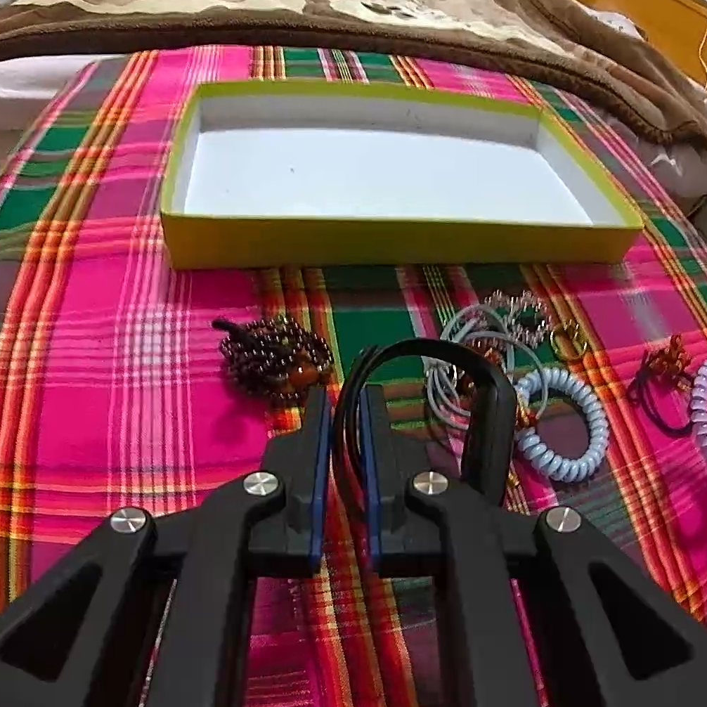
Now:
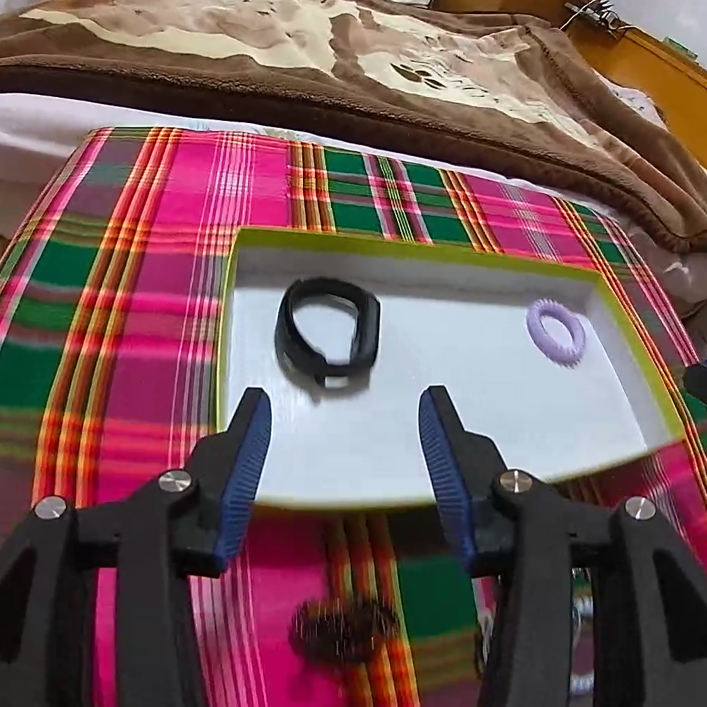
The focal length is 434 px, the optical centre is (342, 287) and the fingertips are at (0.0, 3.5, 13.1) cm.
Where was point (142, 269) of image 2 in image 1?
[123, 135]
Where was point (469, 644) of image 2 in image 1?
[415, 392]
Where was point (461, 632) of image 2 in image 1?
[404, 381]
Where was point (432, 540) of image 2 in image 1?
[367, 298]
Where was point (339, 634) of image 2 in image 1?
[264, 354]
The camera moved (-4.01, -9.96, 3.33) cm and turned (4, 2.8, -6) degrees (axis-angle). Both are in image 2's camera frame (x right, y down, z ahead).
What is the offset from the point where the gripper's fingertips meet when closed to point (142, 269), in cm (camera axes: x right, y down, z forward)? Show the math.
In image 1: (123, 135)
Lens distortion: too large to triangulate
Depth ≈ 23.8 cm
Right of the camera ≈ -11.9 cm
Down from the camera ≈ -1.0 cm
From the fingertips = (right, down, depth) − fingertips = (-11.9, -1.0, 23.8) − (0.0, 3.5, 13.1) = (-11.9, -4.5, 10.7) cm
Between the fingers? no
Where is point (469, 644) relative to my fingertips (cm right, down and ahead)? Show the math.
In image 1: (415, 392)
Lens distortion: too large to triangulate
Depth ≈ 13.8 cm
Right of the camera ≈ 5.7 cm
Down from the camera ≈ 15.9 cm
From the fingertips = (right, down, depth) − fingertips = (5.7, 15.9, 13.8) − (0.0, 3.5, 13.1) = (5.7, 12.4, 0.7) cm
Between the fingers? no
